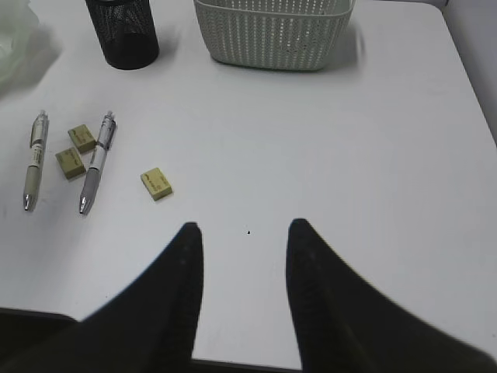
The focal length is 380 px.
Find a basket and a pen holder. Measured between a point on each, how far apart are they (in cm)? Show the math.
Basket: at (272, 35), depth: about 46.4 cm
Pen holder: at (123, 32), depth: about 48.0 cm
Difference in the image plane: about 18.6 cm
Depth difference = 48.0 - 46.4 = 1.6 cm
Total distance = sqrt(difference in the image plane^2 + depth difference^2) = sqrt(18.6^2 + 1.6^2) = 18.7 cm
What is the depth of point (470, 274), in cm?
34.6
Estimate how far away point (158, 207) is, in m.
0.384
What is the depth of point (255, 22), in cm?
45.2
